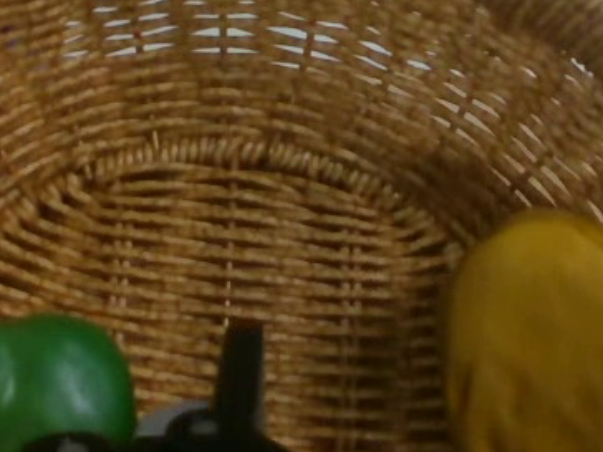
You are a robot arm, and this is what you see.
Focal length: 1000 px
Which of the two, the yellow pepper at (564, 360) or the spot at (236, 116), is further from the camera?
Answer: the spot at (236, 116)
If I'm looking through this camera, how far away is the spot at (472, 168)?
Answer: 25.3 centimetres
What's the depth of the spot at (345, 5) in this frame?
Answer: 23.8 centimetres
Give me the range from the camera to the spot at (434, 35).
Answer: 23.6 centimetres
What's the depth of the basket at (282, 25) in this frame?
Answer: 24.8 centimetres
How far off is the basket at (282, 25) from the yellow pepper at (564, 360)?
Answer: 10.8 centimetres
